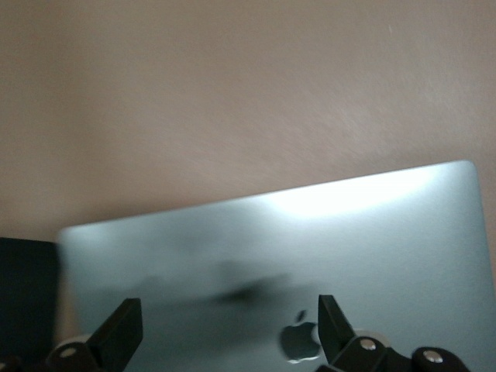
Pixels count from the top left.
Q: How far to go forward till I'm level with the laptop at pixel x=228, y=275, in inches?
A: 2.1
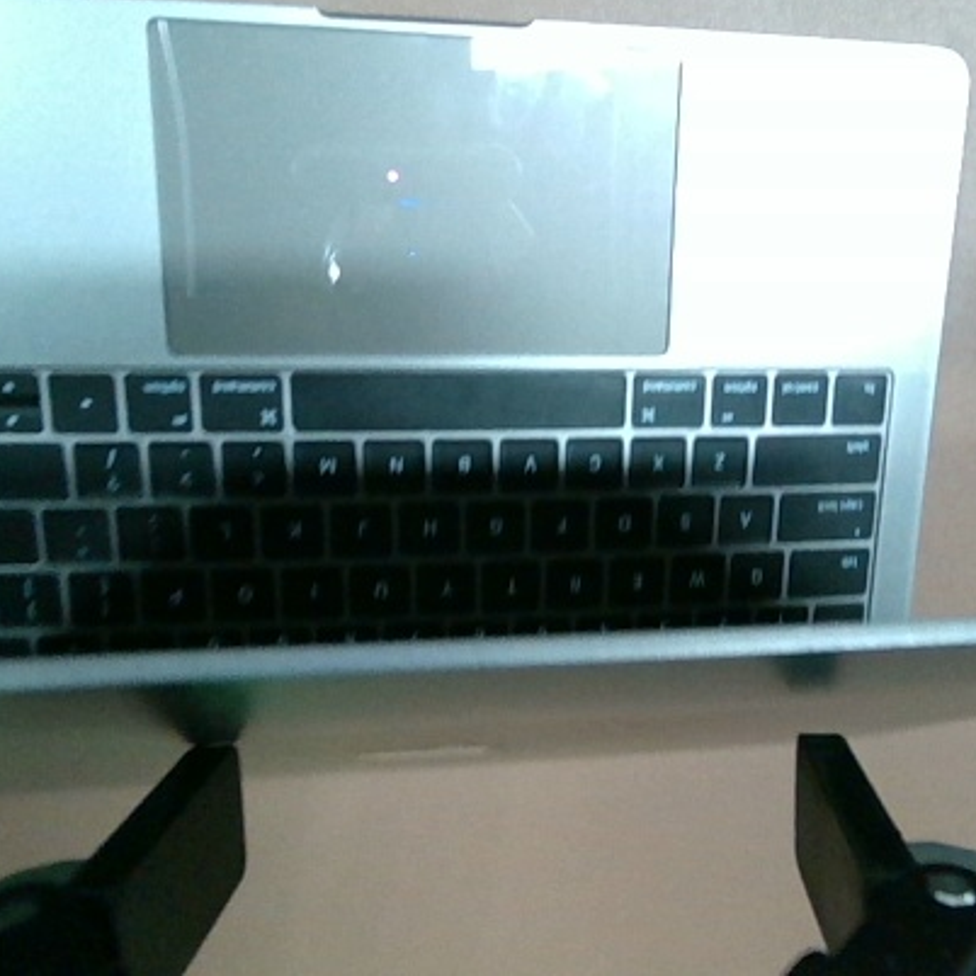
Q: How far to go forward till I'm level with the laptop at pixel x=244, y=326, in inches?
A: 3.6
